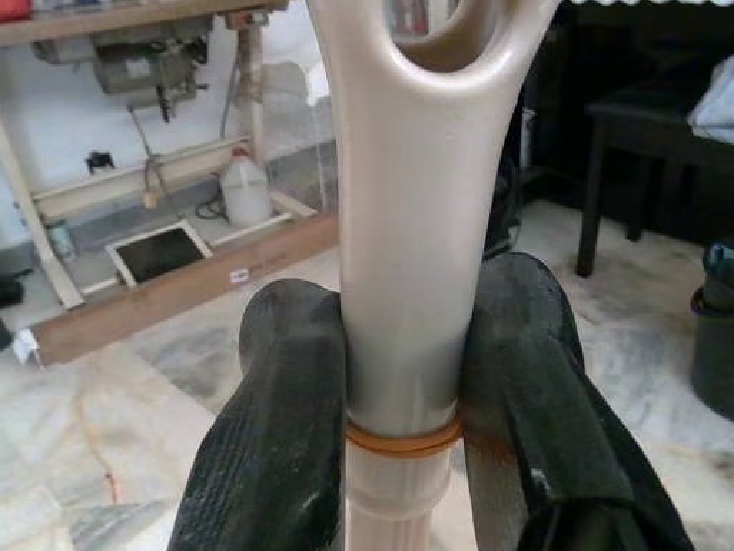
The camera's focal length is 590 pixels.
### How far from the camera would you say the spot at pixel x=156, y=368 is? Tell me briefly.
The spot at pixel x=156, y=368 sits about 1.339 meters away.

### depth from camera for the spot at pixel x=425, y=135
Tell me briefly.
I'd estimate 0.067 meters.

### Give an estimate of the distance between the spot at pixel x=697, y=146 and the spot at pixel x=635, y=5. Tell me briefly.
Straight line: 0.339 meters.

